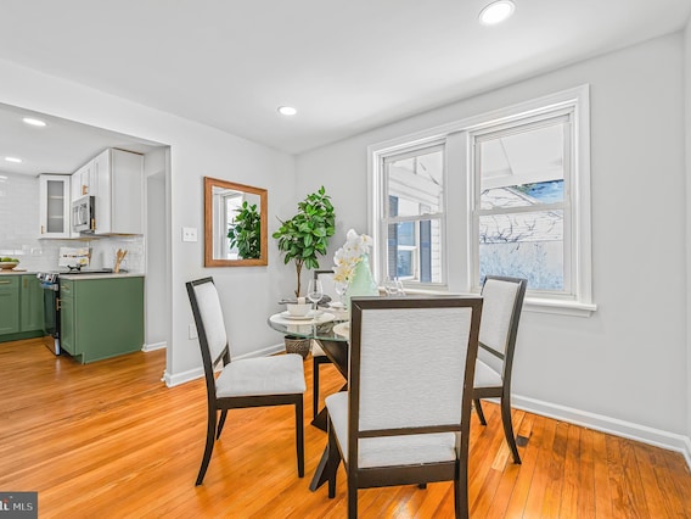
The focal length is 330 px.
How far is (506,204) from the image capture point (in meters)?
2.66

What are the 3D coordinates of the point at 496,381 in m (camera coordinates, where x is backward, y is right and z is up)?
(-1.80, 0.82, -0.66)

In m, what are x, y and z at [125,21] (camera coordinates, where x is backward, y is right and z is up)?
(-1.77, -1.18, 1.28)

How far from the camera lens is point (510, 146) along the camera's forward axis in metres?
2.66

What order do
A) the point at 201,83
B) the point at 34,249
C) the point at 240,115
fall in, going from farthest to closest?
the point at 34,249
the point at 240,115
the point at 201,83

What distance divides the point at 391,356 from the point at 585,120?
2169 millimetres

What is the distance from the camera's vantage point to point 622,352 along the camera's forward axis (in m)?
2.07

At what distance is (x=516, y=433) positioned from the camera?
7.03 feet

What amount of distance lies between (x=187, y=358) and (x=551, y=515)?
2.89 meters

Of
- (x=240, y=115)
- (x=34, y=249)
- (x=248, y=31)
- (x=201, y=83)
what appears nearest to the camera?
(x=248, y=31)

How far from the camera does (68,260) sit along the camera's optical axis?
4.72m

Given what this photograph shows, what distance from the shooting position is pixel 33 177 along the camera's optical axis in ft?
16.2

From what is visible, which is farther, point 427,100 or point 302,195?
point 302,195

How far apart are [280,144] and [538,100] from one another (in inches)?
101

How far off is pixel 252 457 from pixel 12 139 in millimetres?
4102

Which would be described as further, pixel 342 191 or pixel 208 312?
pixel 342 191

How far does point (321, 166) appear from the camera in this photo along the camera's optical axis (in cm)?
388

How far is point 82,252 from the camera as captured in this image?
4837mm

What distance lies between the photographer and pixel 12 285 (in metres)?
4.32

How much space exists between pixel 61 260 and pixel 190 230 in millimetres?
3156

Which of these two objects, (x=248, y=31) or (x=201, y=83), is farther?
(x=201, y=83)

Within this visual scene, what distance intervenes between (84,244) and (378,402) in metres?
5.80

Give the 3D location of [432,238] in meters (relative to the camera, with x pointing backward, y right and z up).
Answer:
(-3.13, 0.82, 0.20)
